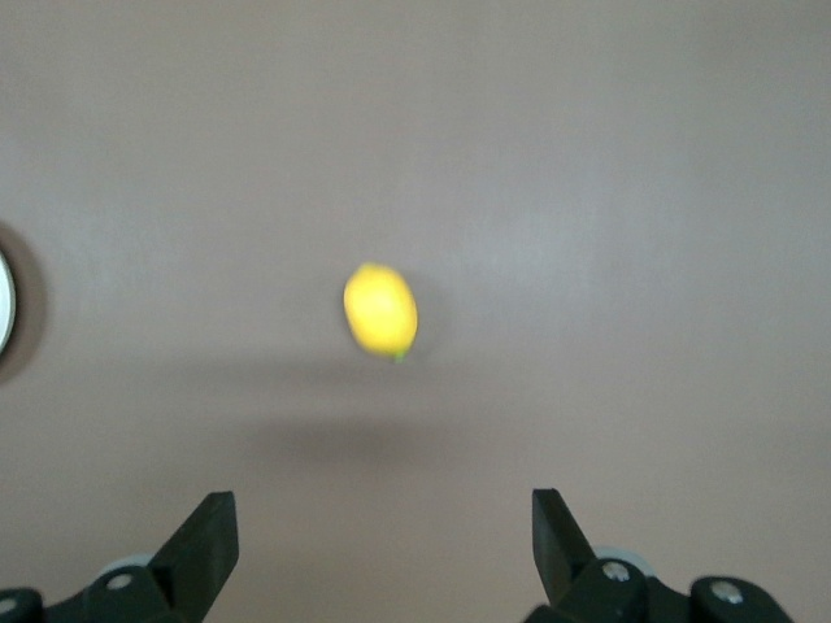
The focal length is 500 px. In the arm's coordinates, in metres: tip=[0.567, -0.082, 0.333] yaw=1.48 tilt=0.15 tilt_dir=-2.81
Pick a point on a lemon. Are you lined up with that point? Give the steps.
Lemon: pixel (381, 310)
Going straight down, the gripper lands at: (425, 382)
Gap right in the image ≈ -0.034 m
Gap up in the image ≈ 0.068 m
Image right, in the arm's axes = (cos(yaw), sin(yaw)) = (cos(1.48), sin(1.48)) = (0.091, 0.996)
Image up, in the arm's axes = (-sin(yaw), cos(yaw)) = (-0.996, 0.091)
Move = gap right · image right + gap up · image up = -0.034 · (0.091, 0.996) + 0.068 · (-0.996, 0.091) = (-0.071, -0.028) m
Goal = tip + move = (0.567, -0.082) + (-0.071, -0.028) = (0.496, -0.110) m
Distance to move = √((-0.071)² + (-0.028)²) = 0.076 m
Lined up (within 0.02 m)? 0.076 ≥ 0.02, so no
